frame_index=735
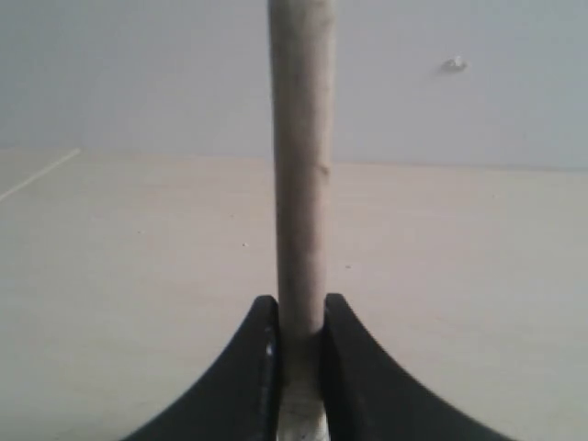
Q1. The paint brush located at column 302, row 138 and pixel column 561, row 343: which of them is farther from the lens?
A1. pixel column 561, row 343

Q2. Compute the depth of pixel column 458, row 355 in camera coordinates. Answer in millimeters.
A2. 308 mm

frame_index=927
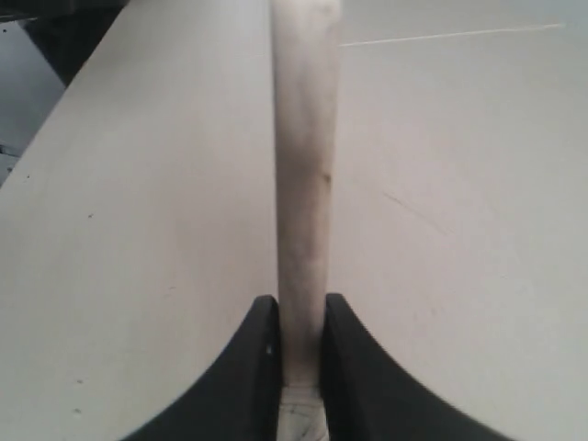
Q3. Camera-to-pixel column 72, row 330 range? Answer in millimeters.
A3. 294 mm

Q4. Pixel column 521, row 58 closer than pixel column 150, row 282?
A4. no

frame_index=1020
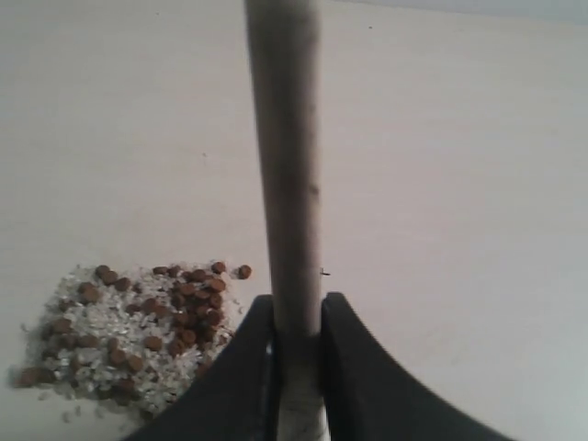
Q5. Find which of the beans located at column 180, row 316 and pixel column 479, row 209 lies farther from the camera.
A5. pixel column 479, row 209

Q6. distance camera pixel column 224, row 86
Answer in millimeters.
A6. 386 mm

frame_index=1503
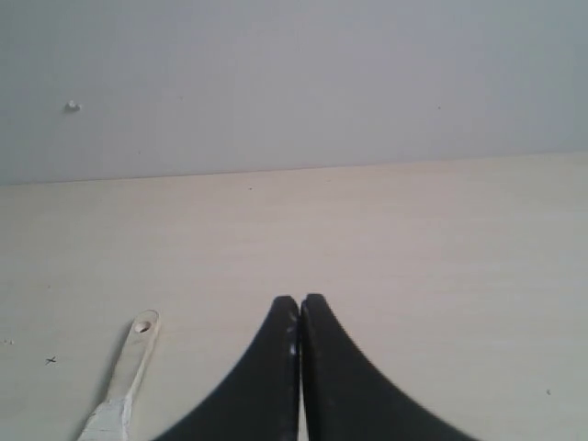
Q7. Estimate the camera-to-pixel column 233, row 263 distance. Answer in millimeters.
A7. 501 mm

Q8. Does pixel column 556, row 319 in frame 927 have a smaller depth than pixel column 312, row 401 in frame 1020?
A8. no

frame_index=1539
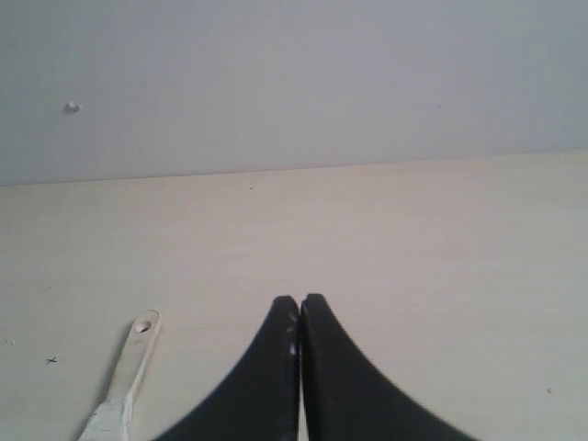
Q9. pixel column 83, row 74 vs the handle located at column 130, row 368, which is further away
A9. pixel column 83, row 74

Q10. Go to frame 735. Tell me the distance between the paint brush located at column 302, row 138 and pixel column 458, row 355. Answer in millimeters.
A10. 282 mm

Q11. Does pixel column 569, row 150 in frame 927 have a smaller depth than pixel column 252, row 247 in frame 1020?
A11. no

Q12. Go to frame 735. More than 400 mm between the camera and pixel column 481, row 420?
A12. no

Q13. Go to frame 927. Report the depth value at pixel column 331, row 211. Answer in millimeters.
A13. 368 mm

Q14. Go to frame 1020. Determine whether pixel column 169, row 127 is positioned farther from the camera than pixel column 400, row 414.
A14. yes

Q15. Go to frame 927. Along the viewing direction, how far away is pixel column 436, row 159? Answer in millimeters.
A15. 416 mm

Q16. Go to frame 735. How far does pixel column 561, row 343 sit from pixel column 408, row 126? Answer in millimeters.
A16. 302 mm

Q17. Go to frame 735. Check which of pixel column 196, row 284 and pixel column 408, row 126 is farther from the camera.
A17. pixel column 408, row 126

